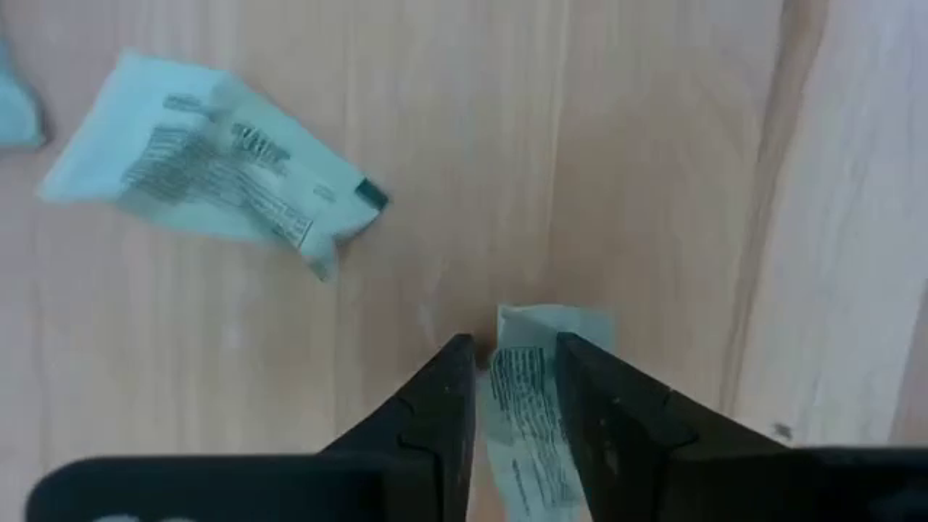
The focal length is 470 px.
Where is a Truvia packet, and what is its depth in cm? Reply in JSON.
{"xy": [189, 151], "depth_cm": 9.4}
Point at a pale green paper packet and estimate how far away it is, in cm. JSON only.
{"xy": [537, 477], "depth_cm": 10.4}
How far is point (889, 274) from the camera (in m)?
0.11
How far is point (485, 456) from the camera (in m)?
0.11
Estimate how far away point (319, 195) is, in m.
0.10
